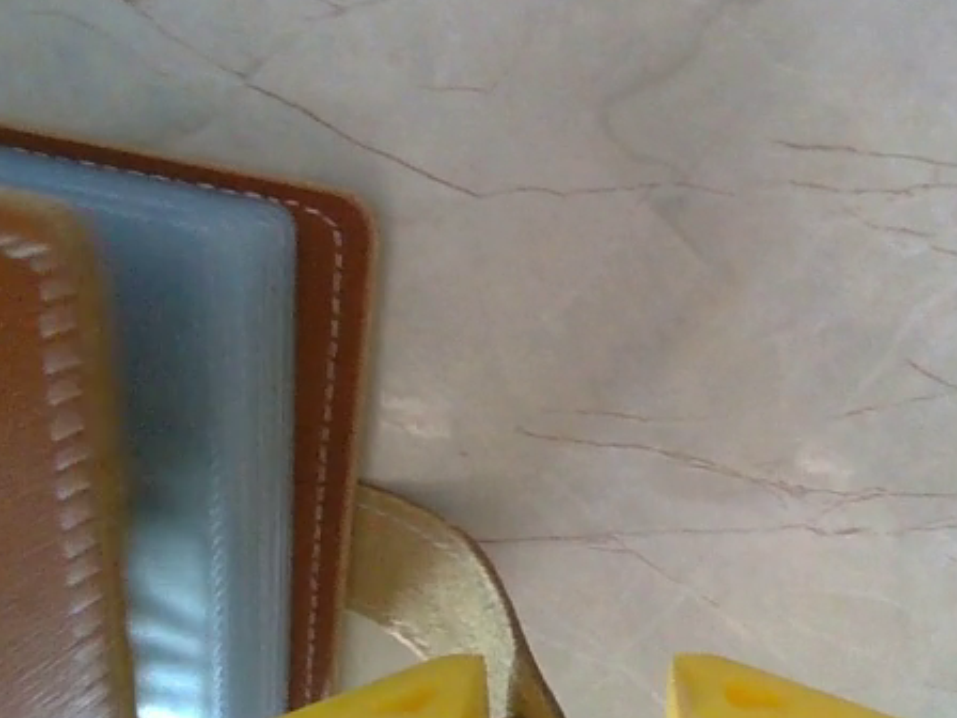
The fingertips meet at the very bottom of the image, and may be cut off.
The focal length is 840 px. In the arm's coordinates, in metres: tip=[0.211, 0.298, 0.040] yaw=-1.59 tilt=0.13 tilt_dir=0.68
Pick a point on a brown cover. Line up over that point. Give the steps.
Brown cover: pixel (5, 505)
Where the gripper would land: (591, 557)
Gap right in the picture ≈ -0.063 m
Gap up in the picture ≈ 0.021 m
Picture right, in the arm's axes = (cos(yaw), sin(yaw)) = (cos(-1.59), sin(-1.59)) = (-0.019, -1.000)
Picture up, in the arm's axes = (-sin(yaw), cos(yaw)) = (1.000, -0.019)
Move = gap right × picture right + gap up × picture up = -0.063 × (-0.019, -1.000) + 0.021 × (1.000, -0.019) = (0.022, 0.063) m
Goal = tip + move = (0.211, 0.298) + (0.022, 0.063) = (0.233, 0.361) m
Distance to move = √(0.022² + 0.063²) = 0.067 m
Lined up to begin with (within 0.02 m)? 0.067 ≥ 0.02, so no
